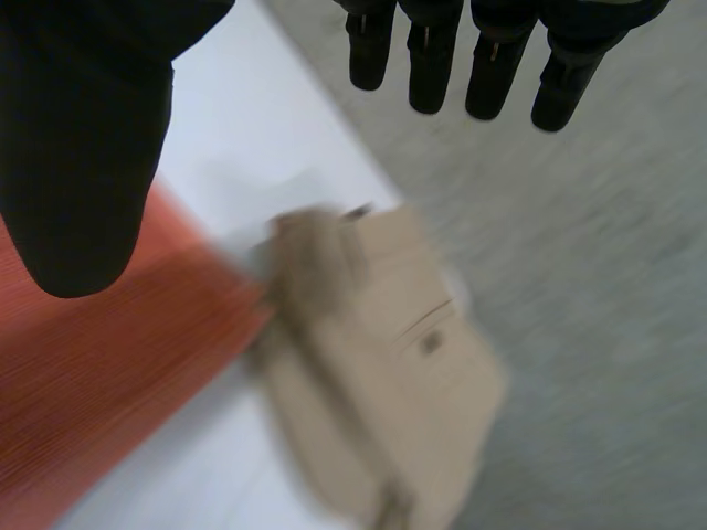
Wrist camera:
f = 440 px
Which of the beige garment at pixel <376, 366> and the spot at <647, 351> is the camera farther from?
spot at <647, 351>

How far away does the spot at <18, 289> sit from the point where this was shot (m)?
0.201

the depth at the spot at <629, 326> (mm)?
602

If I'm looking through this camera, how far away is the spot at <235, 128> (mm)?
406

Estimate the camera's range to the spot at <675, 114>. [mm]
497

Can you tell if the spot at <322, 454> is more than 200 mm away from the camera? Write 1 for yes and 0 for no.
1

